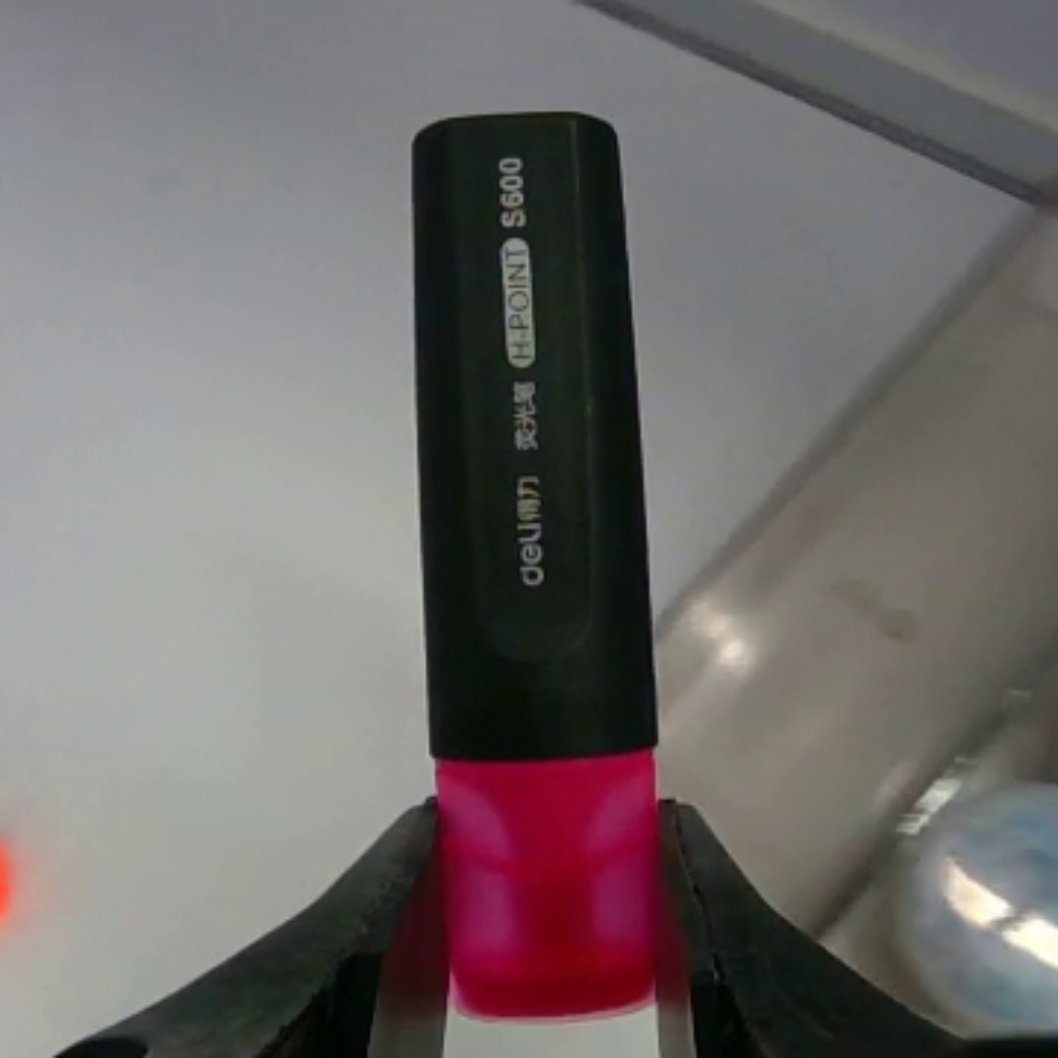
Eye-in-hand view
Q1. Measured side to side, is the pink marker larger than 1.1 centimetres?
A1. Yes

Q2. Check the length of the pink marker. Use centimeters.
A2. Roughly 10.0 centimetres

